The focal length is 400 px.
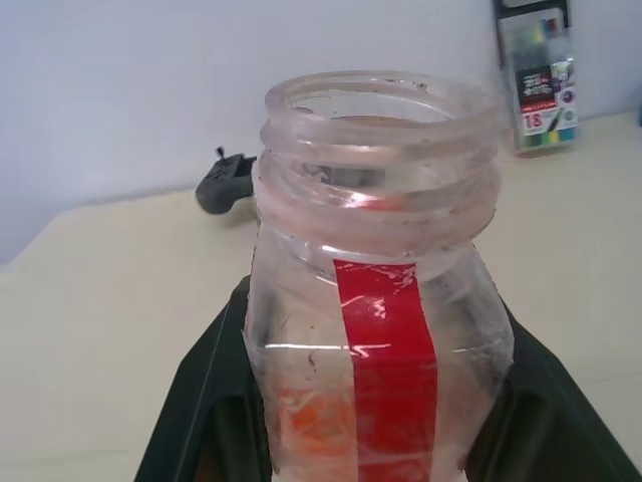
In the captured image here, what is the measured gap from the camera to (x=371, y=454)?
64 mm

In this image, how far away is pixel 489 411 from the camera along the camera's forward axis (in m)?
0.063

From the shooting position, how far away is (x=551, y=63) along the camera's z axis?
1.499 ft

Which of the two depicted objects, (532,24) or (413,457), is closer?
(413,457)

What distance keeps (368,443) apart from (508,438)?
0.022 m

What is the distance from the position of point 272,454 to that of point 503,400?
0.130ft

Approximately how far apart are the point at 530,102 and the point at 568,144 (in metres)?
0.071

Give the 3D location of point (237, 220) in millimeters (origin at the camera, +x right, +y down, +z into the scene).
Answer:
(-103, -24, 451)

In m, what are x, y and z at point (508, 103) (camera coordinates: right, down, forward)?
(0.225, -0.171, 0.490)

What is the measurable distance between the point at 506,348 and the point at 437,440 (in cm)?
1.8

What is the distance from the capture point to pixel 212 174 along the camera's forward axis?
1.457ft

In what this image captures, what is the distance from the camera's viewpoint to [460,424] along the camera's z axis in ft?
0.207

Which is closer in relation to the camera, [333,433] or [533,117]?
[333,433]

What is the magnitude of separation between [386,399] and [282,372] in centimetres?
1.6

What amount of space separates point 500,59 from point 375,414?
0.530 m

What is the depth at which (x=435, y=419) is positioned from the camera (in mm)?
61

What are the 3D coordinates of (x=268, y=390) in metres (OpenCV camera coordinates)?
(-0.009, 0.024, 0.062)

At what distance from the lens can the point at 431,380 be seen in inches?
2.30

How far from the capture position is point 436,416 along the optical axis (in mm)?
61

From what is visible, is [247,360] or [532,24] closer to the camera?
[247,360]

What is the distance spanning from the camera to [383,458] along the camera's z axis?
0.064 metres
